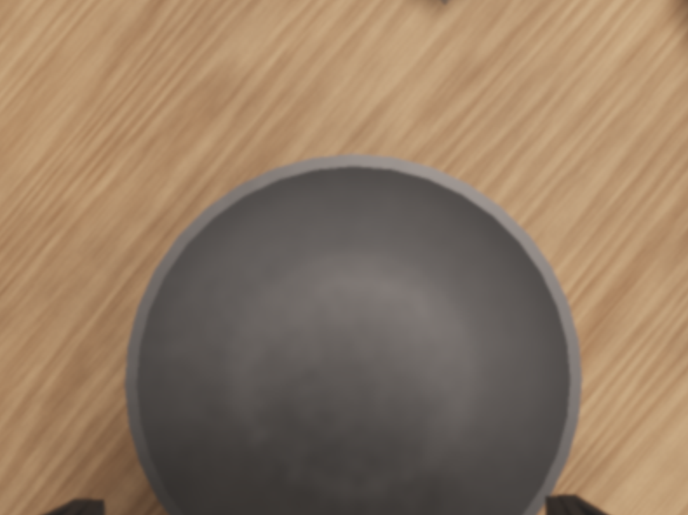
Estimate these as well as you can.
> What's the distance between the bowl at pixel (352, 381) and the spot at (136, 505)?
6.9 centimeters
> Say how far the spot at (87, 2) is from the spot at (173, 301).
8.5 centimeters
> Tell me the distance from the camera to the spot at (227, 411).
23.6 centimeters
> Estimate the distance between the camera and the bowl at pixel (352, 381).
23.5 centimeters
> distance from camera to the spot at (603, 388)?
23.7 centimeters
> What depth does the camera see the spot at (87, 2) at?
23.2 centimeters
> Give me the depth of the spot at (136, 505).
24.5 centimeters
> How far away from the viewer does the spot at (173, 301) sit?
22.2 centimeters
